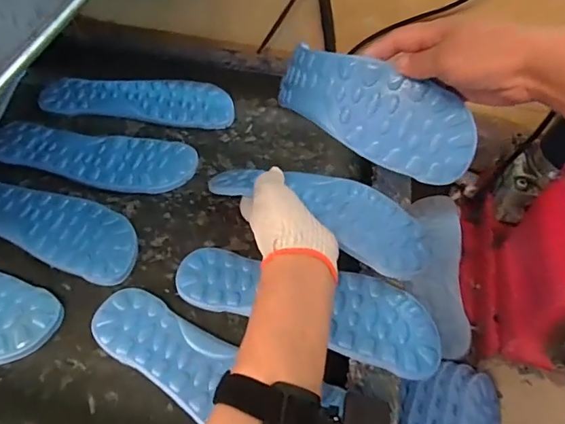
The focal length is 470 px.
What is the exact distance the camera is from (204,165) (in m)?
0.559

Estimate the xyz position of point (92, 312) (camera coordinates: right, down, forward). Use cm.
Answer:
(-17.8, 9.4, 43.4)

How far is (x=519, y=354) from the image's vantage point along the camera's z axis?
47.2 centimetres

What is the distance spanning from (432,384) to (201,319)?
0.762ft

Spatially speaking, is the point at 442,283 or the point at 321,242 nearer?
the point at 321,242

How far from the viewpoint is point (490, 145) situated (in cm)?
66.3

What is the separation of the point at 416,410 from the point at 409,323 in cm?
8.8

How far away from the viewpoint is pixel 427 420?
17.46 inches

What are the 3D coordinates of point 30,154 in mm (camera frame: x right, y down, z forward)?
(-298, -68, 544)

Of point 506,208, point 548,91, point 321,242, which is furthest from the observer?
point 506,208

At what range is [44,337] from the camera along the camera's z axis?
0.417 meters

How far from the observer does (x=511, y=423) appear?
0.509 m

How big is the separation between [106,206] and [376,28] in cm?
42.0

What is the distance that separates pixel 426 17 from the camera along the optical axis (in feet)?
2.024

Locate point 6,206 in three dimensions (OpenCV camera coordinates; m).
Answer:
(-0.300, -0.006, 0.499)

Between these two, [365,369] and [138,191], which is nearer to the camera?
[365,369]

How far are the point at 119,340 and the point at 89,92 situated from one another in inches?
14.03

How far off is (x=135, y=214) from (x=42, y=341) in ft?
0.520

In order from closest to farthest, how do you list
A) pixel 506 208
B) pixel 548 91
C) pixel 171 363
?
pixel 548 91 < pixel 171 363 < pixel 506 208

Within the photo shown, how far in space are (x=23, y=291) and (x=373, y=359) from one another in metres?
0.332

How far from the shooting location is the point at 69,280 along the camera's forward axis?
453 millimetres

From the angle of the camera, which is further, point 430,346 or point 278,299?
point 430,346

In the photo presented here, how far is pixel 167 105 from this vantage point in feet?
1.984
